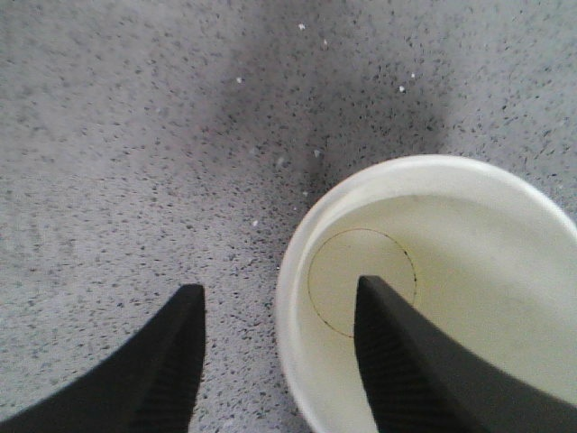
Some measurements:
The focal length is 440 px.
### Please compute the straight-line distance between the spot at pixel (547, 257) and the spot at pixel (96, 353). [centimetres] Round it. Format: JSON
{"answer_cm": 22}

### What's the distance from my viewpoint to the spot at pixel (96, 353)? [centimetres] Round it. Format: JSON
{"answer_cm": 24}

### Is it the spot at pixel (515, 231) or the spot at pixel (254, 345) that's closer to the camera? Format: JSON
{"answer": "spot at pixel (515, 231)"}

### What's the camera's distance to the spot at pixel (41, 87)? [centimetres] Round it. Format: JSON
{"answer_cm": 26}

